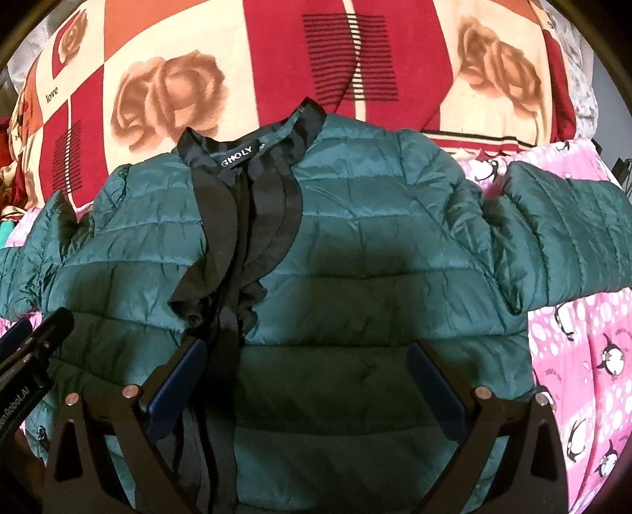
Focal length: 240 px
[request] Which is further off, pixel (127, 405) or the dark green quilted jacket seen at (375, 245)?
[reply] The dark green quilted jacket seen at (375, 245)
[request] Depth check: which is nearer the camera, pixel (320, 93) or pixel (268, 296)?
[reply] Pixel (268, 296)
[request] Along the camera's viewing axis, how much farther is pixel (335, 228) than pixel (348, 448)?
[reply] 8.8 cm
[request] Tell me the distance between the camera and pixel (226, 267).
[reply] 15.1 cm
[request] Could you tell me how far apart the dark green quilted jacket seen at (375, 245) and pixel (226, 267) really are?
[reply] 10.5 cm
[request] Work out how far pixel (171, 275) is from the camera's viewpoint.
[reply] 15.8 cm
